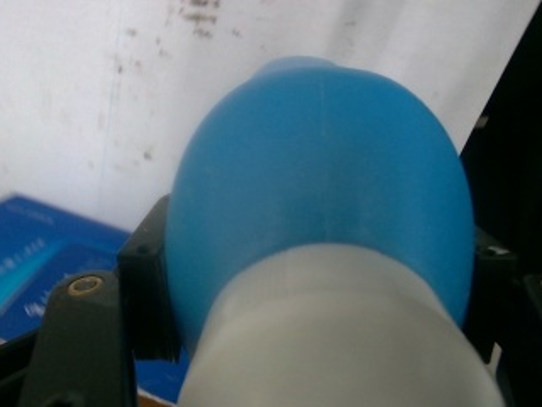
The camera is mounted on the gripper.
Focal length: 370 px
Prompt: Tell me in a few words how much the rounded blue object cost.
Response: Can't tell from the photo

Prompt: Is the rounded blue shoulder located at column 322, row 170 nearer to the camera than the surface at column 48, row 43, or the other way round?
Response: The rounded blue shoulder located at column 322, row 170, I think.

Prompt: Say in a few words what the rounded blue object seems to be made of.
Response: Smooth plastic

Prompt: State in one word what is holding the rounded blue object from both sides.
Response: Gripper

